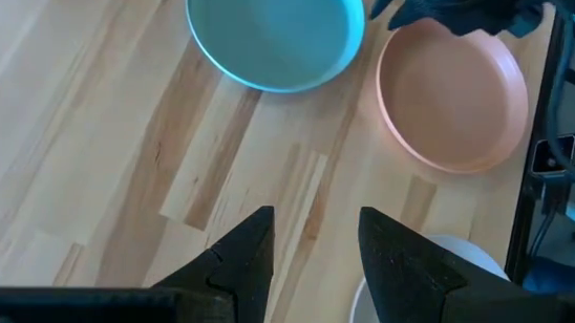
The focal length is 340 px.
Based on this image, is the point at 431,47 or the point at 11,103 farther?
the point at 431,47

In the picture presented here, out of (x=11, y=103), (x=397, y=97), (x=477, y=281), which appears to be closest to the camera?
(x=477, y=281)

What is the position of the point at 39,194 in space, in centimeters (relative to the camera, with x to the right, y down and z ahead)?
(-21.7, 2.9, 29.5)

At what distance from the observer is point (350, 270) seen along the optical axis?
33.6 centimetres

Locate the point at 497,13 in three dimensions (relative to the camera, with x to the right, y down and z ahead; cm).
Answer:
(15.8, -11.2, 25.3)

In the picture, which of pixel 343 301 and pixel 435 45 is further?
pixel 435 45

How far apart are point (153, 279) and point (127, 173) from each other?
3.88 inches

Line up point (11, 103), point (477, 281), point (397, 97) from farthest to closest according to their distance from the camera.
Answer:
point (397, 97) > point (11, 103) > point (477, 281)

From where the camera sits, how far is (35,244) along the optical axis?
287 millimetres

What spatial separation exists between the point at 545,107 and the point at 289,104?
1.066 feet

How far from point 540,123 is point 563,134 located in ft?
0.156

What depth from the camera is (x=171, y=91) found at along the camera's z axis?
33.3cm

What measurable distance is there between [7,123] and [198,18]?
197mm

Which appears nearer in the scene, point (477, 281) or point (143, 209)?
point (477, 281)

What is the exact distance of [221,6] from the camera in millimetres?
355

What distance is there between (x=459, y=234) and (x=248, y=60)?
0.959ft

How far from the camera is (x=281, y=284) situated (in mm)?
321

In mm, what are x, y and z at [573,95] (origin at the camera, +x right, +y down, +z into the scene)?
(1241, -284, 1451)

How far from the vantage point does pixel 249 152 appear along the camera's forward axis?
0.337 metres

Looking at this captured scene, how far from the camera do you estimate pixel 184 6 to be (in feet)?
1.155

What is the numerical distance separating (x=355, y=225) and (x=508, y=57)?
276 mm

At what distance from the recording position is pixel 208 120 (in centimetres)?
33.5

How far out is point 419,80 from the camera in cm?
38.9
